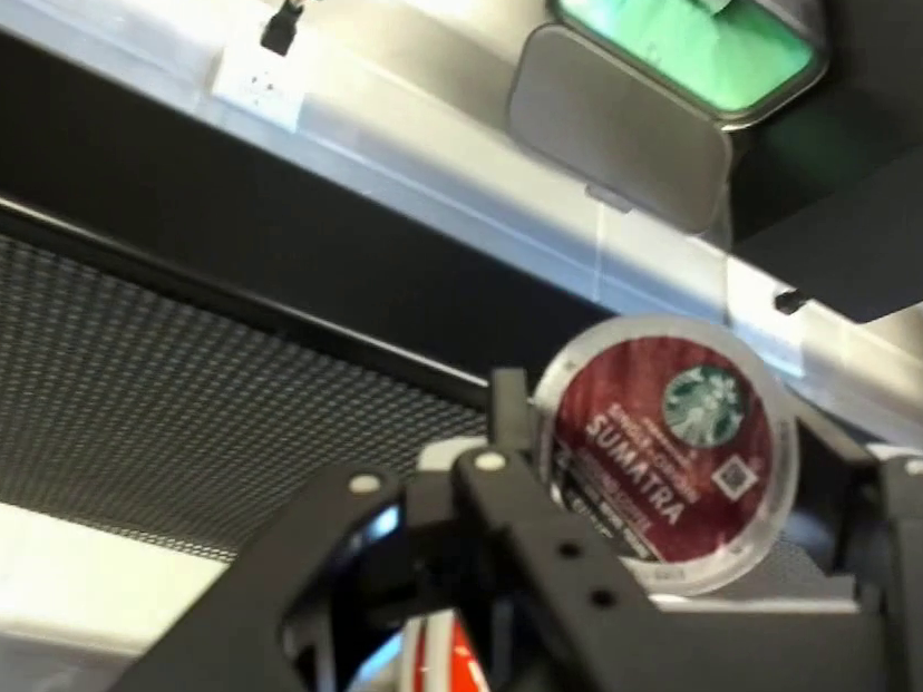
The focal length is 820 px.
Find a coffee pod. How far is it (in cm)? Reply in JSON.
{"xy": [674, 444], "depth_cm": 14.7}
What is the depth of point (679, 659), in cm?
7.7
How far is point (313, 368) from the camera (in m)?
0.25
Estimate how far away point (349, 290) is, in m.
0.24
